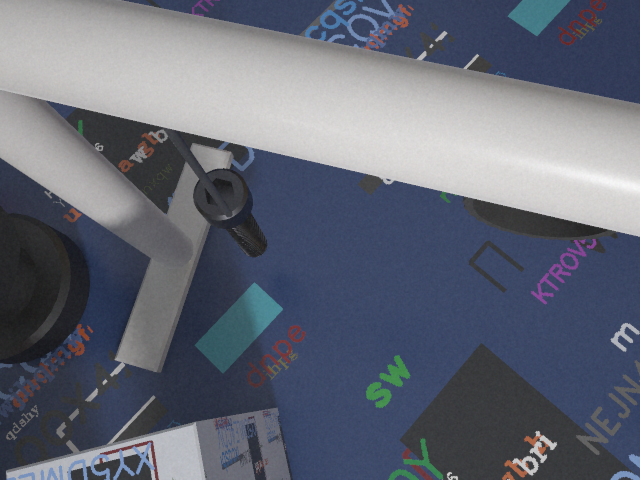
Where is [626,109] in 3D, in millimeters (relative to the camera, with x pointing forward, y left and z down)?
(107, -60, -25)

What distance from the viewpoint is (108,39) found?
0.384 ft

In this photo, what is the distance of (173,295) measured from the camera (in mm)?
369

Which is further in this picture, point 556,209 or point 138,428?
point 138,428

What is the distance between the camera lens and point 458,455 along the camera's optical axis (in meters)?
0.342

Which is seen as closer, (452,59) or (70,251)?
(70,251)

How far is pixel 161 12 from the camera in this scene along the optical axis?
0.396 ft

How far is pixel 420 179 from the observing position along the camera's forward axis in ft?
0.384

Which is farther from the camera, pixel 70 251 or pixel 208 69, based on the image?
pixel 70 251

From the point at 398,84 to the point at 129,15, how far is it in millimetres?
60

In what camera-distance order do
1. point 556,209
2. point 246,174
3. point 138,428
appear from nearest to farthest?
1. point 556,209
2. point 138,428
3. point 246,174

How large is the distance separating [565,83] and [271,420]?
12.42 inches

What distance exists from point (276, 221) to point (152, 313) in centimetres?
10.4

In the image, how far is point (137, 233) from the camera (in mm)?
296

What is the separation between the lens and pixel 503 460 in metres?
0.340

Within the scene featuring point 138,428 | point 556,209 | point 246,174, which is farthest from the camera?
point 246,174

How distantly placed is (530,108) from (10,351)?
13.60 inches

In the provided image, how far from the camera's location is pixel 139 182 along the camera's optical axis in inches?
15.96

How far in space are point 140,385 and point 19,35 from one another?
288 mm

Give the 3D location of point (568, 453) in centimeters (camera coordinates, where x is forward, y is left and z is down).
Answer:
(33.9, -15.3, 13.1)

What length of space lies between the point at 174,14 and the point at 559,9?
39.3 centimetres

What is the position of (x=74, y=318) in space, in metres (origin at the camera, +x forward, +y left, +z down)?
(0.368, 0.164, 0.052)

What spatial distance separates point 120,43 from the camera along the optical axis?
11.7cm
